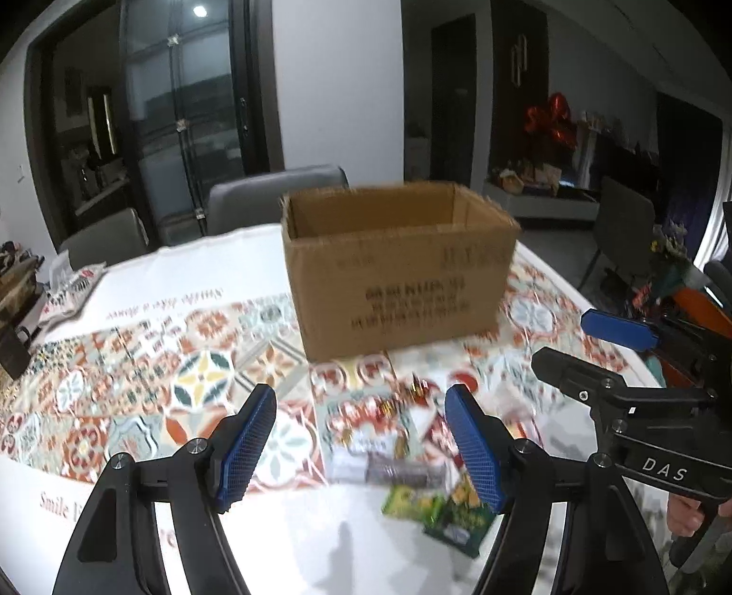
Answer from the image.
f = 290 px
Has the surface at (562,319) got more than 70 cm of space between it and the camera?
No
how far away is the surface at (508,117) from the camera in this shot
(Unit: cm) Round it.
Approx. 197 cm
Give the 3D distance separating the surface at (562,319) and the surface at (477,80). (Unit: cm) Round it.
Approx. 270 cm
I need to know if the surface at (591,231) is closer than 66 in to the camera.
No
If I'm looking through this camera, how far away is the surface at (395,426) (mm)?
Approx. 259 mm
